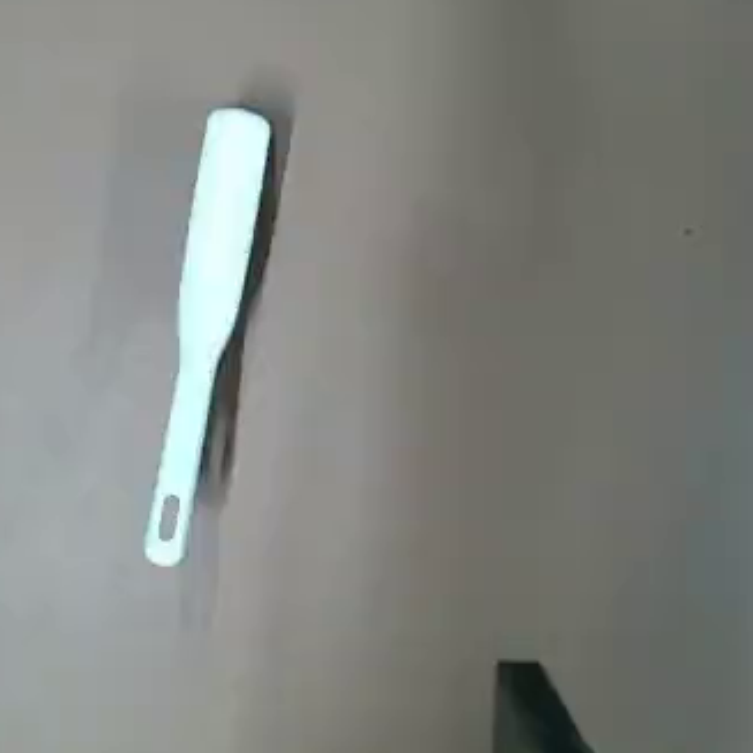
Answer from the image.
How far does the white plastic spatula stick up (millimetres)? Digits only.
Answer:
72
